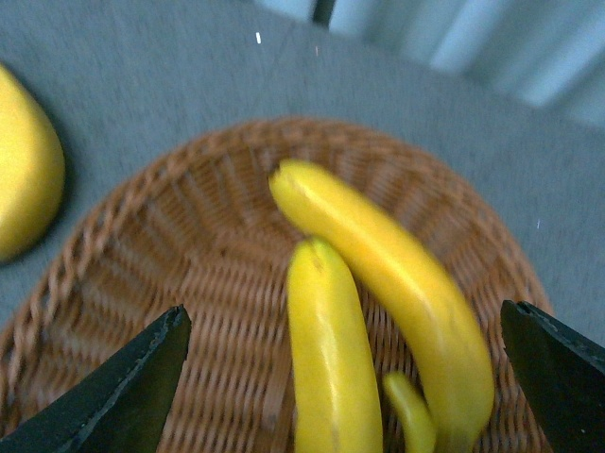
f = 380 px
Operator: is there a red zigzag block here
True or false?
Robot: False
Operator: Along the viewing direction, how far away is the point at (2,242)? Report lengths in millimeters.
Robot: 205
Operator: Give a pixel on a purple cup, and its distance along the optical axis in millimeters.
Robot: Purple cup not visible
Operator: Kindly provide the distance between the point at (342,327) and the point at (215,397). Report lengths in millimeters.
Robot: 90
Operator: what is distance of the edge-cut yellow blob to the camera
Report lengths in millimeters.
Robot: 209
